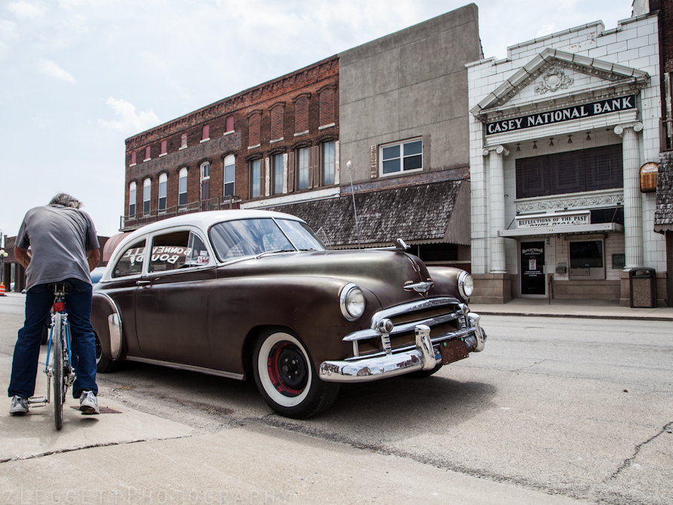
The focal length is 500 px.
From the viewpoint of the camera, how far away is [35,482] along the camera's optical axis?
105 inches

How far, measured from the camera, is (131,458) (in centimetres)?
306

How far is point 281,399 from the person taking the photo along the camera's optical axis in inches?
158

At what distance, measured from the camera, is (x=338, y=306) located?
3.58 meters

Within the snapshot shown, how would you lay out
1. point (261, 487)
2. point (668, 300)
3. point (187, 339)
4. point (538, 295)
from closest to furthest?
point (261, 487) < point (187, 339) < point (668, 300) < point (538, 295)

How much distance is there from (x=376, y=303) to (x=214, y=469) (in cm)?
159

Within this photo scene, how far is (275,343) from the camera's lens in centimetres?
406

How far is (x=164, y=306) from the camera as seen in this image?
495 cm

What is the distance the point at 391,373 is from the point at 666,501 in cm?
169

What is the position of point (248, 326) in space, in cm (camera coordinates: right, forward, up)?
(-71, 409, -60)

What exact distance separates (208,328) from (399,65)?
1893cm

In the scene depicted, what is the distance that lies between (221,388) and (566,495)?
3474 mm

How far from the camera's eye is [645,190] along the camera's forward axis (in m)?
15.3

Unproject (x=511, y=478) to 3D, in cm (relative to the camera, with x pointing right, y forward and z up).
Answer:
(98, 278, -126)

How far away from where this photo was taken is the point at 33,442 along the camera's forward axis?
3.28 metres

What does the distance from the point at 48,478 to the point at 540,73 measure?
18560 mm

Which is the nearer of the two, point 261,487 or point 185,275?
point 261,487

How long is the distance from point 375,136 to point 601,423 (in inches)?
742

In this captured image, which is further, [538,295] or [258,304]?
[538,295]

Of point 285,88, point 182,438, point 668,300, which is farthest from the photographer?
point 285,88

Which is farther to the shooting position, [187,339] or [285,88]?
[285,88]

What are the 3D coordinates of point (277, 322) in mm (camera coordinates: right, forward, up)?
(-455, 3881, -538)

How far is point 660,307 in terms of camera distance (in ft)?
48.8
